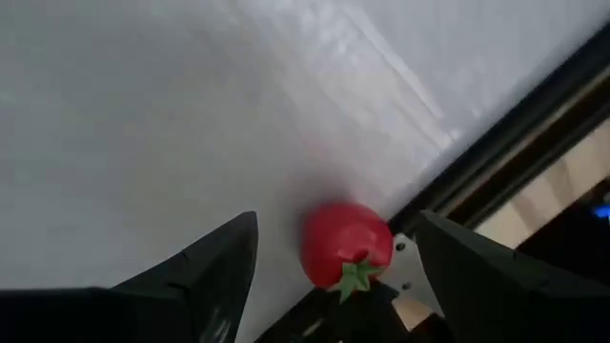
How wide should I open the fingers to get around the red fruit? Reply in plain English.

Width-wise, the red fruit comes in at 6.5 centimetres.

